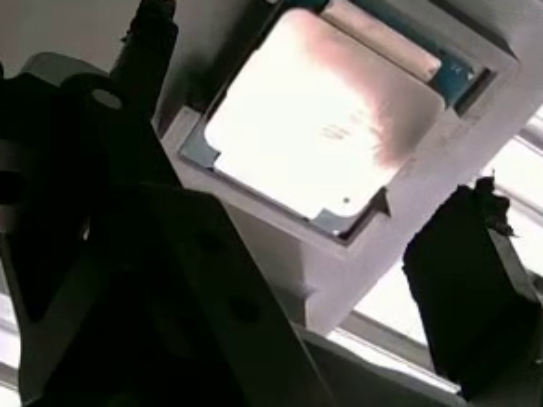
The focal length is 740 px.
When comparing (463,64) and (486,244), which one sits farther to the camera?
(463,64)

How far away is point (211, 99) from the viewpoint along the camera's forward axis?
0.566ft

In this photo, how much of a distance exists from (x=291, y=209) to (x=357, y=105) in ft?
0.105

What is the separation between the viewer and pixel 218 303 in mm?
79

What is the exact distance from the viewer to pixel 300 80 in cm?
15.8

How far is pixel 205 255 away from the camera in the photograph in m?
0.085

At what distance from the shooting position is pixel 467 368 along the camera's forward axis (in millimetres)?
125

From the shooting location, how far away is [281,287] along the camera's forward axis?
211 mm

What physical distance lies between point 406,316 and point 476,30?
0.317 ft

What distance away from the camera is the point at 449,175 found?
0.190m

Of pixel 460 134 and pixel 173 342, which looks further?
pixel 460 134

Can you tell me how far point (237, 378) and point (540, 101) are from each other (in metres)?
0.134

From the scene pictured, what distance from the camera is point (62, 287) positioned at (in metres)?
0.100

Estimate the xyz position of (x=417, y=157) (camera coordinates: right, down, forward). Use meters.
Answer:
(0.037, -0.012, 0.187)

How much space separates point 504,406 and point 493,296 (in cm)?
2.8

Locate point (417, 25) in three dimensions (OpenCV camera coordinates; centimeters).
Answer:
(3.1, -3.8, 15.6)

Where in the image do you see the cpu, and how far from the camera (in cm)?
[324,110], 16.2 cm

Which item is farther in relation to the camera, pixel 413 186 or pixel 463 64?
pixel 413 186
